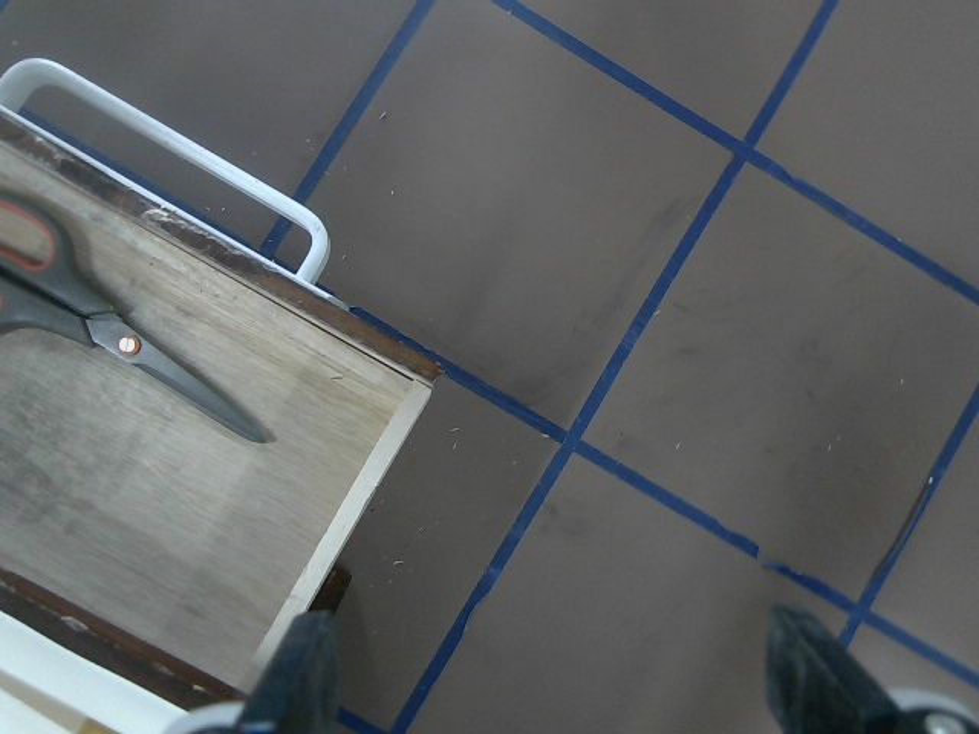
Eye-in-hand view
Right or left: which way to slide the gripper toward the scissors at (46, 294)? Confirmed: left.
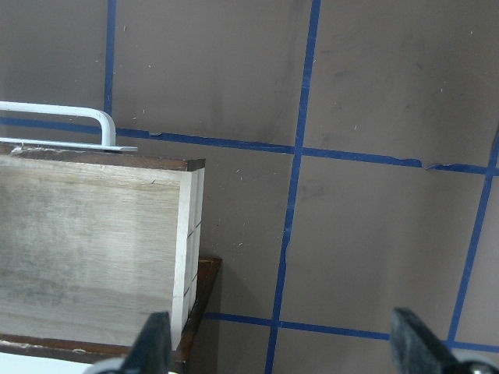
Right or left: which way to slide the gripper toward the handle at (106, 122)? Confirmed: left.
